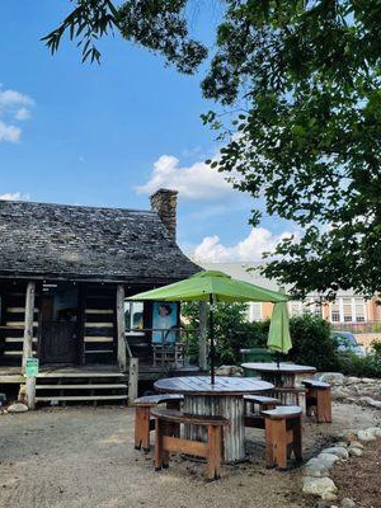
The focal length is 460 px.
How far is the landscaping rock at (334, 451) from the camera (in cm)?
623.0
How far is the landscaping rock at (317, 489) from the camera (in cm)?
493.4
